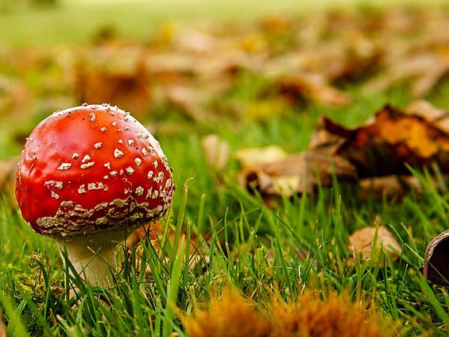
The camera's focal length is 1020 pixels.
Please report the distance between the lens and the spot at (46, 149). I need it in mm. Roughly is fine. 436
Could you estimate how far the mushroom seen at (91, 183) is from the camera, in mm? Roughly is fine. 427
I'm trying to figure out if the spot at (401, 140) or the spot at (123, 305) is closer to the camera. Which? spot at (123, 305)
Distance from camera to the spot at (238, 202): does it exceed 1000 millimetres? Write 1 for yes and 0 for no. 0
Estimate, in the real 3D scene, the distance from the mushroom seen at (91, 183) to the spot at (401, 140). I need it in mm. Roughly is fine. 184
